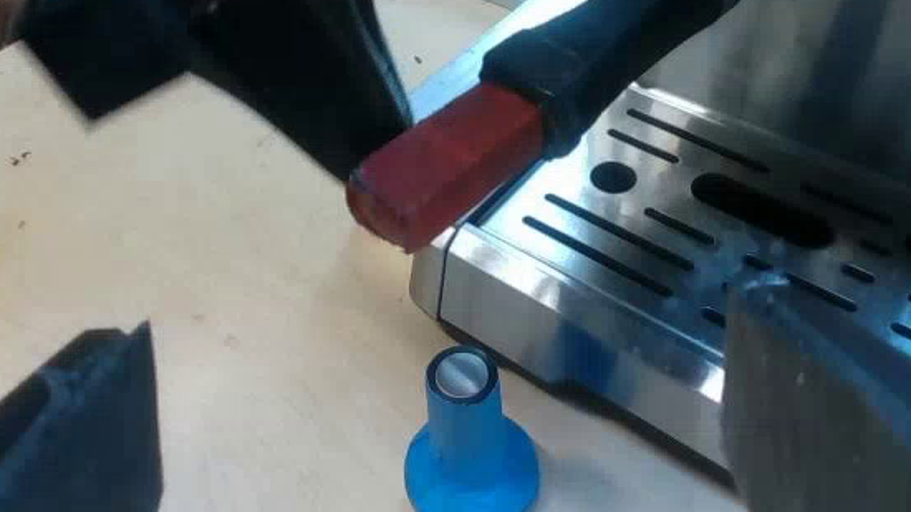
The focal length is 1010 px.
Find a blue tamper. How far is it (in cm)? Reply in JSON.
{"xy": [466, 443], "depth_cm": 34.7}
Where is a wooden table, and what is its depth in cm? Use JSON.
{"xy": [171, 226], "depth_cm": 50.6}
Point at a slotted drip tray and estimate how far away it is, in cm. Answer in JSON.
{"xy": [668, 244], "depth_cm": 39.0}
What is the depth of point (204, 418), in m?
0.420
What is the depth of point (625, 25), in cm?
26.0
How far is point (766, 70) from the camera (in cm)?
41.1
